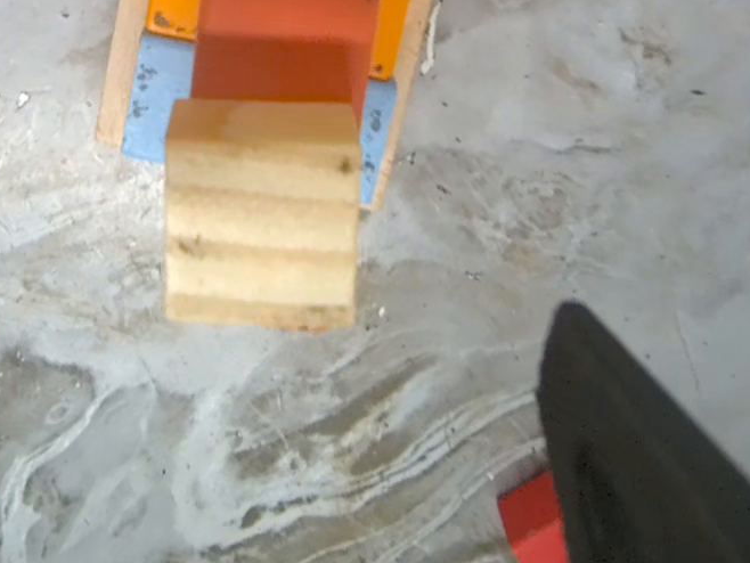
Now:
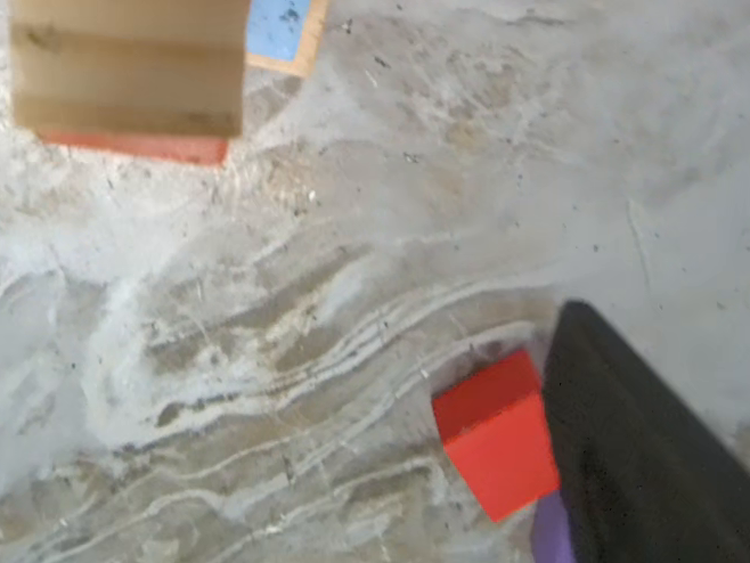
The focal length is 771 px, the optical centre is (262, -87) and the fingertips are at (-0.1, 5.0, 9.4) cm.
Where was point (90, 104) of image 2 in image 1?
[230, 300]
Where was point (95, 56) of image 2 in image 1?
[234, 262]
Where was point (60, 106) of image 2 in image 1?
[205, 302]
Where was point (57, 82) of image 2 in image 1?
[202, 283]
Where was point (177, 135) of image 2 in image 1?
[300, 320]
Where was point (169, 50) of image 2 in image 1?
[296, 257]
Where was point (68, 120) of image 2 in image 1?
[211, 310]
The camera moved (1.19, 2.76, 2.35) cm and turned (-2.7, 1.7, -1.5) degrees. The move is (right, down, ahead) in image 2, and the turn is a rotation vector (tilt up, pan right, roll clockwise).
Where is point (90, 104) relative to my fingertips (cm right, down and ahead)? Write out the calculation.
Same point in image 1: (230, 300)
Lens distortion: small, but non-square pixels can throw off triangulation
Depth by eye ≈ 9.8 cm
Right of the camera = (x - centre x) × depth / focal length = (90 - 262) × 9.8 / 771 = -2.2 cm
Down from the camera = (y - centre y) × depth / focal length = (104 - (-87)) × 9.8 / 771 = 2.4 cm
Offset = (right, down, depth) - fingertips = (-2.2, 2.4, 9.8) - (-0.1, 5.0, 9.4) = (-2.1, -2.6, 0.4) cm
Between the fingers? no
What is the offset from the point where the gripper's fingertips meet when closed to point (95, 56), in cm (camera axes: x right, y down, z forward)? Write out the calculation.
Same point in image 1: (234, 262)
Lens distortion: small, but non-square pixels can throw off triangulation
Depth by eye ≈ 9.7 cm
Right of the camera = (x - centre x) × depth / focal length = (95 - 262) × 9.7 / 771 = -2.1 cm
Down from the camera = (y - centre y) × depth / focal length = (56 - (-87)) × 9.7 / 771 = 1.8 cm
Offset = (right, down, depth) - fingertips = (-2.1, 1.8, 9.7) - (-0.1, 5.0, 9.4) = (-2.0, -3.2, 0.3) cm
Between the fingers? no
